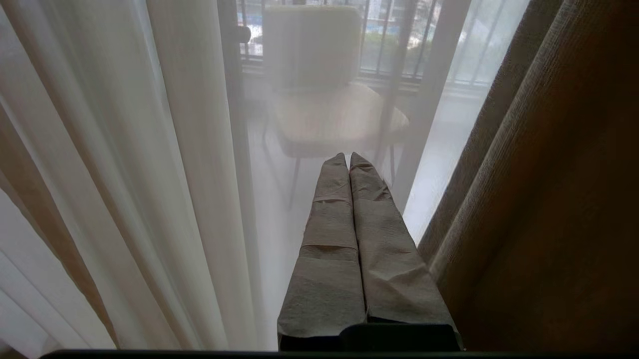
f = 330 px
Quick one: depth of the surface at (x=158, y=213)? -> 18.8 in.
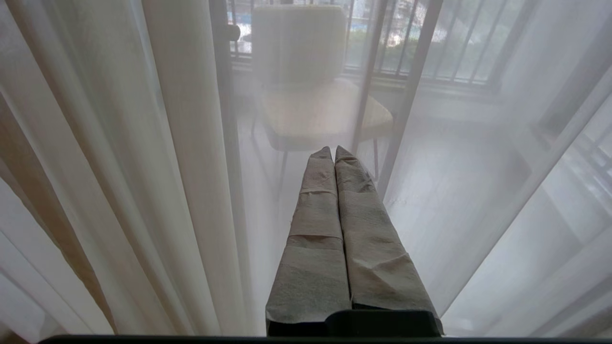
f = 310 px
Quick one: depth of the surface at (x=58, y=271)? -> 20.1 in.
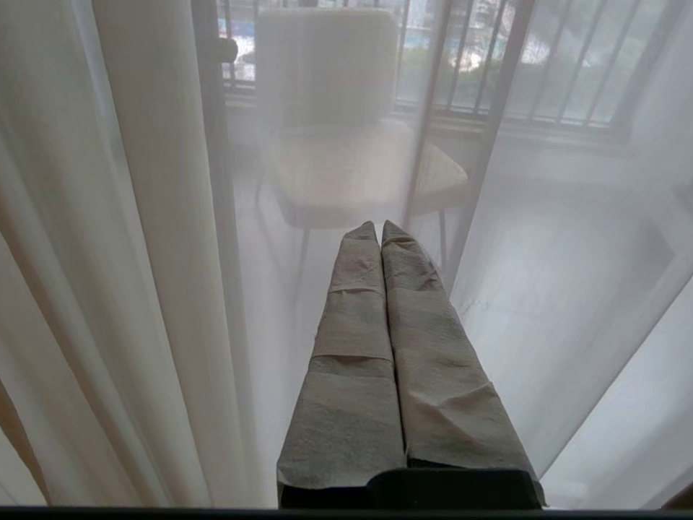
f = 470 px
Quick one: depth of the surface at (x=561, y=227)? -> 17.8 in.
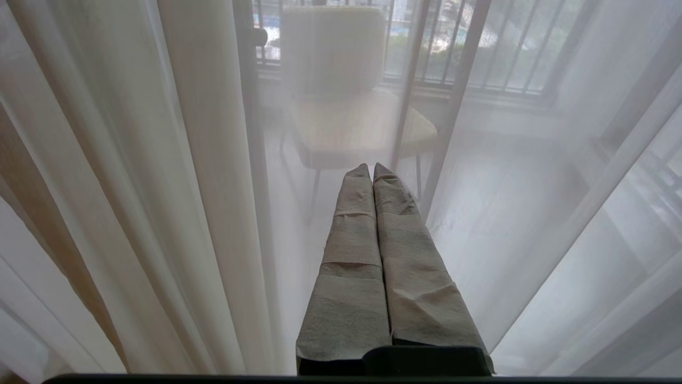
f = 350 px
Quick one: depth of the surface at (x=176, y=354)? -> 27.0 in.
